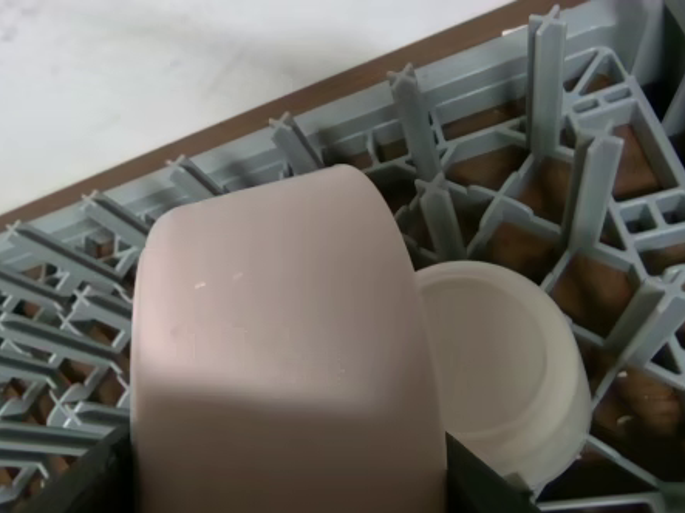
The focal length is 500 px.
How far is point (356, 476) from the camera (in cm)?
7.5
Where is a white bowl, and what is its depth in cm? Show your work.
Location: (504, 349)
Endpoints: (489, 265), (531, 487)
Size in pixels = √((531 - 489)² + (487 - 265)²) = 226 px
Physical size ≈ 5.9 cm
Distance from the camera = focal length · physical size / size in pixels = 500 · 5.9 / 226 = 13.1 cm
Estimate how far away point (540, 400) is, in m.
0.125
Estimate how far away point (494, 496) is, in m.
0.071
